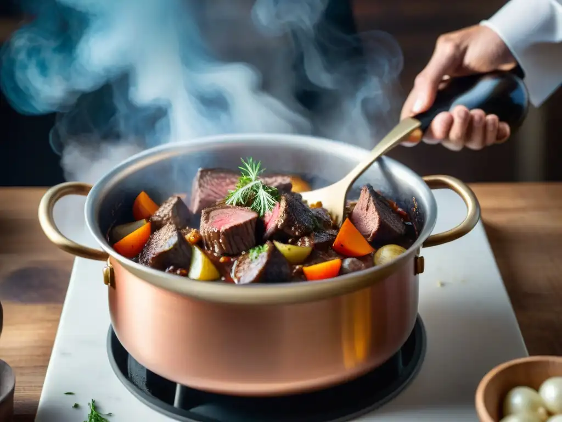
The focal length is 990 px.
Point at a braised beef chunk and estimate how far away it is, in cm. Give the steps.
Position in the image: (224, 183)
Edge pixels: (191, 190), (289, 178)
Size in the image = √((289 − 191)² + (190 − 178)²) = 99 px
Real size ≈ 8.3 cm
Depth = focal length × real size ÷ size in the image = 990 × 8.3 ÷ 99 = 83.0 cm
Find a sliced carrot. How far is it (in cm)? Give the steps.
Position in the image: (351, 241)
Edge pixels: (338, 231), (367, 254)
Size in the image = √((367 − 338)² + (254 − 231)²) = 37 px
Real size ≈ 2.9 cm
Depth = focal length × real size ÷ size in the image = 990 × 2.9 ÷ 37 = 77.6 cm
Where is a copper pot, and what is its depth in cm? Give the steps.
Position in the image: (258, 312)
Edge pixels: (45, 232), (416, 286)
Size in the image = √((416 − 45)² + (286 − 232)²) = 375 px
Real size ≈ 26.3 cm
Depth = focal length × real size ÷ size in the image = 990 × 26.3 ÷ 375 = 69.4 cm
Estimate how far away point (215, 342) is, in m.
0.68
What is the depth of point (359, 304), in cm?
68.1
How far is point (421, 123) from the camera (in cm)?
86.8
